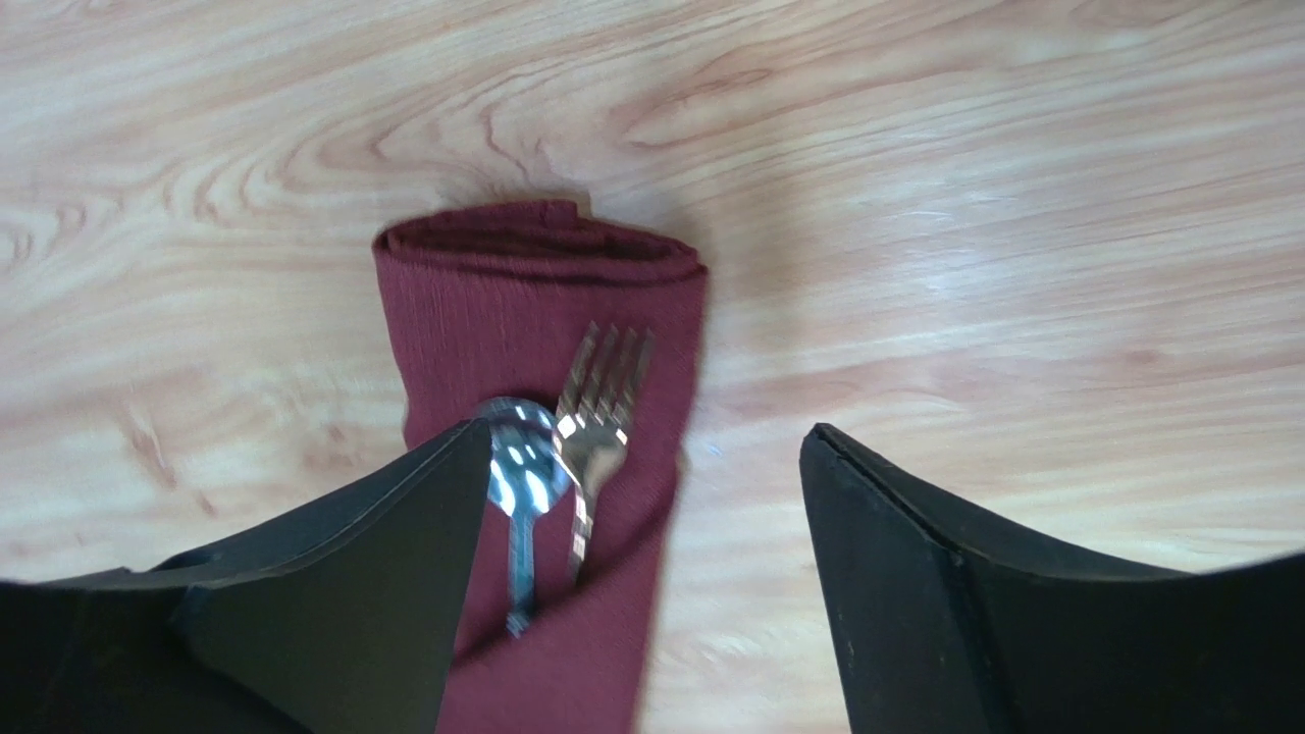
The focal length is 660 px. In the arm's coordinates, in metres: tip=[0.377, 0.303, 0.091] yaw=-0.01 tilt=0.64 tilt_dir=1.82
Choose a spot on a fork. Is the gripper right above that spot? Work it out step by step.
Fork: at (595, 406)
Spot straight below the gripper: (683, 363)
Gap right in the picture ≈ -0.028 m
Gap up in the picture ≈ -0.014 m
Picture right, in the arm's axes = (cos(yaw), sin(yaw)) = (cos(-0.01), sin(-0.01)) = (1.000, -0.010)
Picture up, in the arm's axes = (-sin(yaw), cos(yaw)) = (0.010, 1.000)
Move = gap right * picture right + gap up * picture up = -0.028 * (1.000, -0.010) + (-0.014) * (0.010, 1.000) = (-0.028, -0.014) m
New position = tip + move = (0.377, 0.303) + (-0.028, -0.014) = (0.349, 0.289) m
Distance to move = sqrt((-0.028)^2 + (-0.014)^2) = 0.031 m
Lined up (within 0.02 m)? 0.031 >= 0.02, so no
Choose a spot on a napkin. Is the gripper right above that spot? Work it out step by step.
Napkin: at (501, 273)
Spot straight below the gripper: (683, 363)
Gap right in the picture ≈ -0.057 m
Gap up in the picture ≈ 0.029 m
Picture right, in the arm's axes = (cos(yaw), sin(yaw)) = (cos(-0.01), sin(-0.01)) = (1.000, -0.010)
Picture up, in the arm's axes = (-sin(yaw), cos(yaw)) = (0.010, 1.000)
Move = gap right * picture right + gap up * picture up = -0.057 * (1.000, -0.010) + 0.029 * (0.010, 1.000) = (-0.057, 0.030) m
New position = tip + move = (0.377, 0.303) + (-0.057, 0.030) = (0.320, 0.333) m
Distance to move = sqrt((-0.057)^2 + 0.030^2) = 0.064 m
Lined up (within 0.02 m)? 0.064 >= 0.02, so no
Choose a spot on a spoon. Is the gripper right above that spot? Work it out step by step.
Spoon: at (527, 475)
Spot straight below the gripper: (683, 363)
Gap right in the picture ≈ -0.054 m
Gap up in the picture ≈ -0.042 m
Picture right, in the arm's axes = (cos(yaw), sin(yaw)) = (cos(-0.01), sin(-0.01)) = (1.000, -0.010)
Picture up, in the arm's axes = (-sin(yaw), cos(yaw)) = (0.010, 1.000)
Move = gap right * picture right + gap up * picture up = -0.054 * (1.000, -0.010) + (-0.042) * (0.010, 1.000) = (-0.054, -0.041) m
New position = tip + move = (0.377, 0.303) + (-0.054, -0.041) = (0.323, 0.262) m
Distance to move = sqrt((-0.054)^2 + (-0.041)^2) = 0.068 m
Lined up (within 0.02 m)? 0.068 >= 0.02, so no
